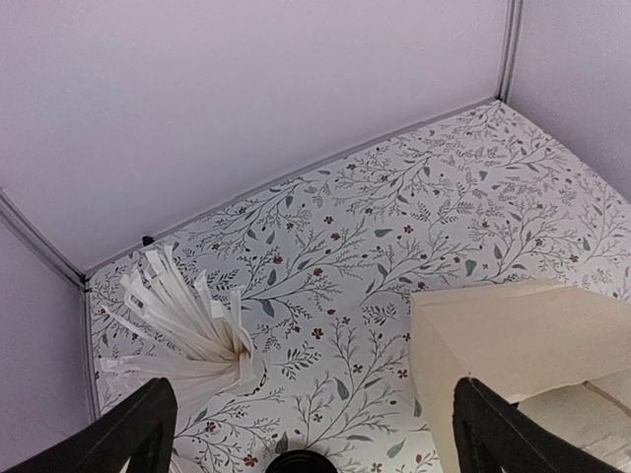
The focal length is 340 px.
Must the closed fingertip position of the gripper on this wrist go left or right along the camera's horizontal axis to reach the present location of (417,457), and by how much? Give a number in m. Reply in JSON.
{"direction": "right", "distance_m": 0.132}

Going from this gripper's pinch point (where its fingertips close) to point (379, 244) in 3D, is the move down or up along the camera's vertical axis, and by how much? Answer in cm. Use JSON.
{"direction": "up", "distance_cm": 3.0}

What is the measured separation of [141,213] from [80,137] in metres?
0.204

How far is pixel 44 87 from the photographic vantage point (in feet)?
1.211

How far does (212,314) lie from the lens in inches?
13.17

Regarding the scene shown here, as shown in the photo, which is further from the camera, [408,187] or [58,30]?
[408,187]

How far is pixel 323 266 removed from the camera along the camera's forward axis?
544 mm

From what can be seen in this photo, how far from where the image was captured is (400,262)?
525 mm

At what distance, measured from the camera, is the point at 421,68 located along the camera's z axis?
25.84 inches

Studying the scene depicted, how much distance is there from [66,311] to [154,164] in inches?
14.19

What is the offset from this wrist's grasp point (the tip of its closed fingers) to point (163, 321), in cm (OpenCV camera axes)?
(-15.0, 3.8, 21.2)

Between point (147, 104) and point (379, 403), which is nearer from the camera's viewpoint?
point (379, 403)

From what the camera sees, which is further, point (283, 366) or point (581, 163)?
point (581, 163)

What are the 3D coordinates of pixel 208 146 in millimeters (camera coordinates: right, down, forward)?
(-191, -157, 585)

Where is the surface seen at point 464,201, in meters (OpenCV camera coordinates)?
(0.283, -0.056, 0.580)

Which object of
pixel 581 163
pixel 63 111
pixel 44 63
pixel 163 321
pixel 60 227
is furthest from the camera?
pixel 581 163

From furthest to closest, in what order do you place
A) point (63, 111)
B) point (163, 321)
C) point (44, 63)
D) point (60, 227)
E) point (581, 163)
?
1. point (581, 163)
2. point (60, 227)
3. point (63, 111)
4. point (44, 63)
5. point (163, 321)

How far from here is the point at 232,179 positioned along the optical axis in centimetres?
66.0

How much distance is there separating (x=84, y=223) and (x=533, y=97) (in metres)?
1.106

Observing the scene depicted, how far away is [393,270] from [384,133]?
1.186 ft

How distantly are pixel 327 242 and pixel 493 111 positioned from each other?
0.575 metres

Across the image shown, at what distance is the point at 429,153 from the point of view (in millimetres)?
675

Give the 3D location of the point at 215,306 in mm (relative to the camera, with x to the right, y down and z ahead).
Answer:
(-102, 79, 337)

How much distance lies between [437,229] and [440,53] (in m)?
0.411

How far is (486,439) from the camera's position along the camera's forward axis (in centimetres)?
7.0

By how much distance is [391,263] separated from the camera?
1.730 ft

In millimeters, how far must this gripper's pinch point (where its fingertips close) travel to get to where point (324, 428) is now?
358
